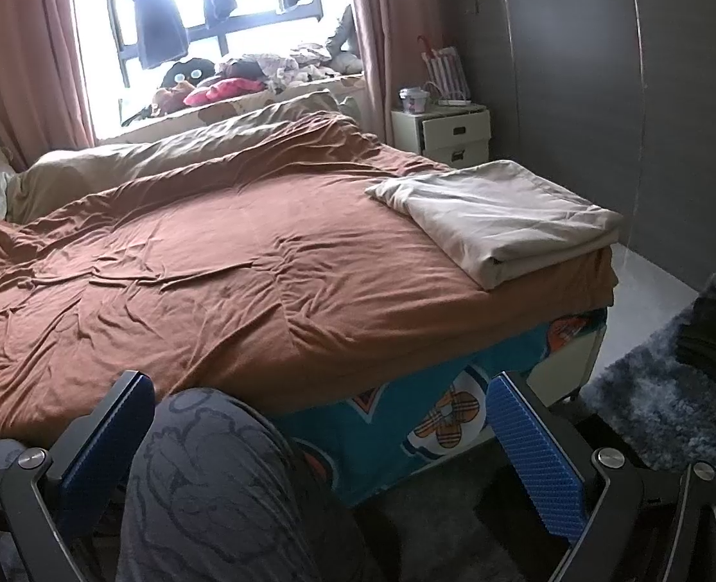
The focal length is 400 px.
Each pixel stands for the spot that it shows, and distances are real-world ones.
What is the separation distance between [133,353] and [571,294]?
0.668 meters

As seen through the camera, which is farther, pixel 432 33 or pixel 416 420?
pixel 432 33

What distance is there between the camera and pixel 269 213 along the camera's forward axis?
0.852 metres

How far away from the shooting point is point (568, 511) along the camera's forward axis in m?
0.080

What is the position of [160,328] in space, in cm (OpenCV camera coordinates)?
(-27.9, 5.8, 52.4)

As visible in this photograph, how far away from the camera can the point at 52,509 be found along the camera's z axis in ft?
0.183

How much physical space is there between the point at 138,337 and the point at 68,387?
0.130 metres

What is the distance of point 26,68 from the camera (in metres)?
1.089

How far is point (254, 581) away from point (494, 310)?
0.448m

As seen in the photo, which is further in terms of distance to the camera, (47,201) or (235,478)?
(47,201)

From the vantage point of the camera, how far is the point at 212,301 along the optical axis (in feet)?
1.870

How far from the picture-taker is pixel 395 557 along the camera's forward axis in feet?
1.897

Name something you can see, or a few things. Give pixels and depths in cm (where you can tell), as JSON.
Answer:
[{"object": "folded beige cloth", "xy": [503, 221]}, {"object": "bed", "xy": [210, 289], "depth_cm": 60.2}]

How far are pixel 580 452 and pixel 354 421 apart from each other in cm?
46.4

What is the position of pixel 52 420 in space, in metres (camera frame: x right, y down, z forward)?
(-0.365, 0.171, 0.369)

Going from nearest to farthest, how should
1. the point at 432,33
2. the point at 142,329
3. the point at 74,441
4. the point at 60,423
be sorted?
the point at 74,441, the point at 60,423, the point at 142,329, the point at 432,33

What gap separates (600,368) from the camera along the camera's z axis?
2.968 feet

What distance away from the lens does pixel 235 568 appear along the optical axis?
0.239m
